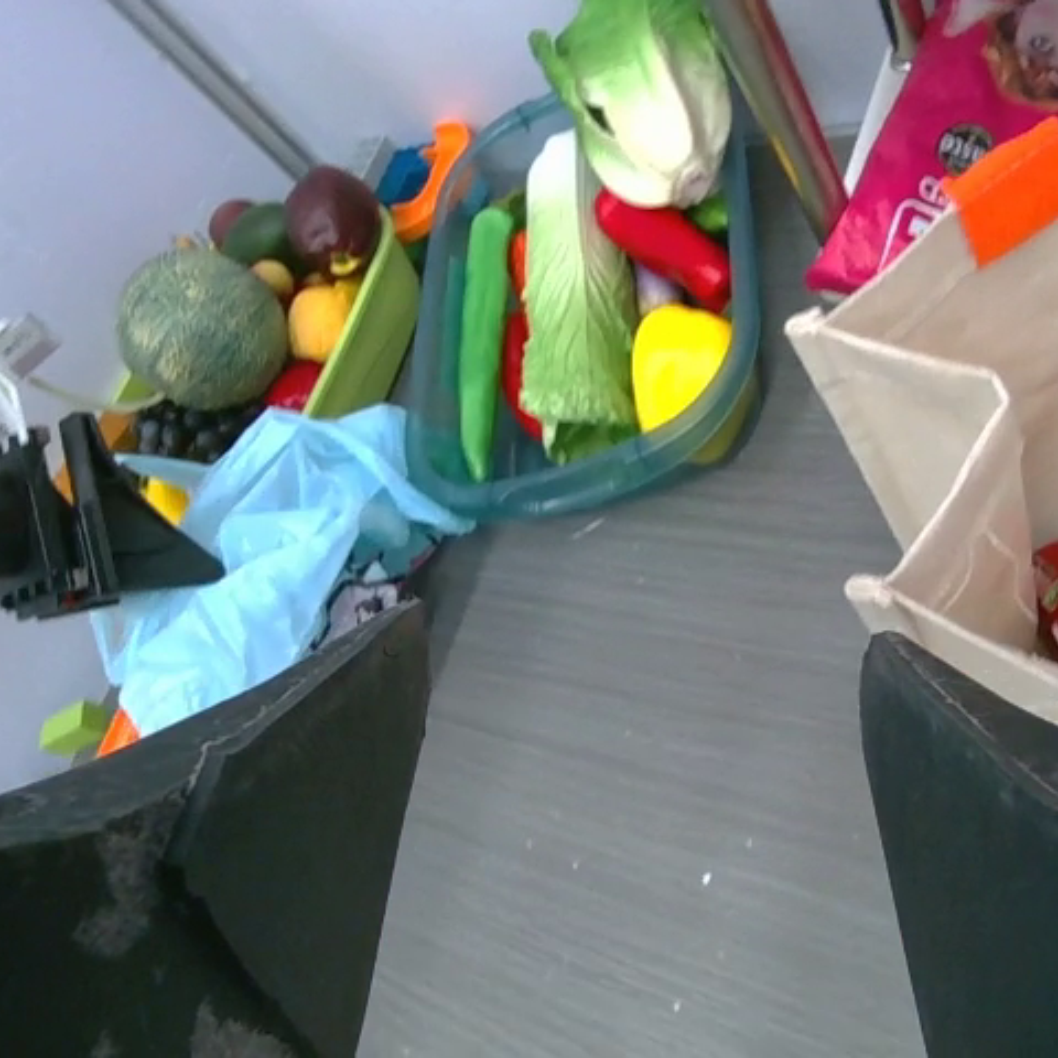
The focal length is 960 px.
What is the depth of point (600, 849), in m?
0.530
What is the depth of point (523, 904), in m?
0.537
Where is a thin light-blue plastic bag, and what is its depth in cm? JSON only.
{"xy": [309, 497], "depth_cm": 58.1}
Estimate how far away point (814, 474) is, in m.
0.571
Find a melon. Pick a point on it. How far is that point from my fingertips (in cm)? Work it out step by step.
Where the fingertips would meet: at (629, 640), depth: about 14.9 cm
Melon: at (199, 309), depth: about 67.2 cm
Ahead = object depth - fingertip depth = 67.2 - 14.9 = 52.3 cm
Right of the fingertips: about -31.6 cm
Down from the fingertips: about -17.5 cm
Distance = sqrt(ahead^2 + right^2 + down^2) = sqrt(52.3^2 + (-31.6)^2 + (-17.5)^2) = 63.6 cm
